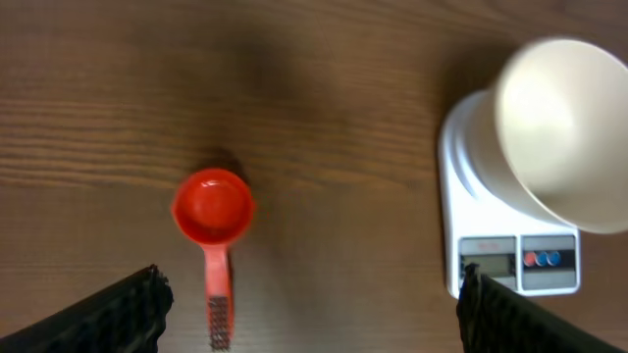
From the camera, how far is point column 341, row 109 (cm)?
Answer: 34.0 cm
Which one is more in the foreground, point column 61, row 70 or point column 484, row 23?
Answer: point column 61, row 70
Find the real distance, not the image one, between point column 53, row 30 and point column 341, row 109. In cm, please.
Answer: 28.8 cm
